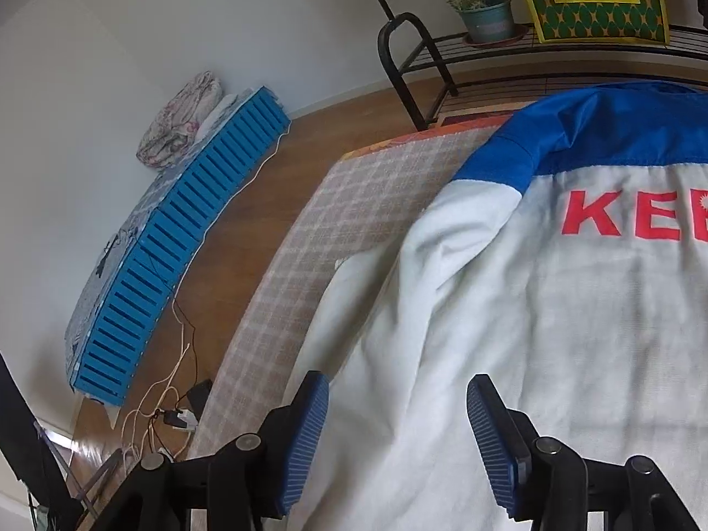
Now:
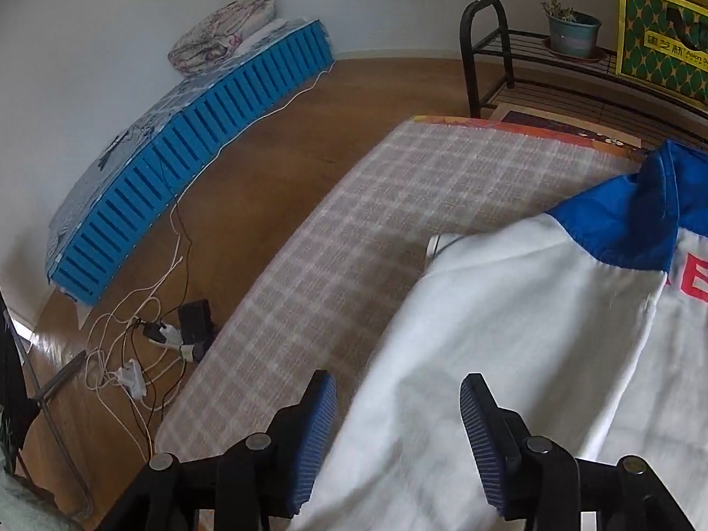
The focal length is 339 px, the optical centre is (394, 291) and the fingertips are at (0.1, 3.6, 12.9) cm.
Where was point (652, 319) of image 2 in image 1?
[605, 283]
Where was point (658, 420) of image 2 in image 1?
[639, 405]
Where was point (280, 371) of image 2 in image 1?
[263, 400]
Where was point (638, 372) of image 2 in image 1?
[599, 353]
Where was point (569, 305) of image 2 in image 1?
[503, 294]
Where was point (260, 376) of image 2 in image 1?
[248, 409]
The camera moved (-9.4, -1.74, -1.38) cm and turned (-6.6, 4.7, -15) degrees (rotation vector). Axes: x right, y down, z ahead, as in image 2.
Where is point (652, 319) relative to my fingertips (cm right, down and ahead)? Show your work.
Same point in image 1: (605, 283)
Lens distortion: too large to triangulate
Depth ~ 21.2 cm
Right of the camera ~ 20.7 cm
Down from the camera ~ 2.2 cm
From the fingertips = (right, down, depth) - fingertips = (20.7, 2.2, 21.2) - (0.1, 3.6, 12.9) = (20.6, -1.4, 8.3) cm
Would closing now pinch that exact spot? no
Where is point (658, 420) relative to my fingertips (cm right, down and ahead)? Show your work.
Same point in image 1: (639, 405)
Lens distortion: too large to triangulate
Depth ~ 19.3 cm
Right of the camera ~ 21.0 cm
Down from the camera ~ 10.3 cm
From the fingertips = (right, down, depth) - fingertips = (21.0, 10.3, 19.3) - (0.1, 3.6, 12.9) = (20.9, 6.7, 6.4) cm
Would closing now pinch that exact spot? no
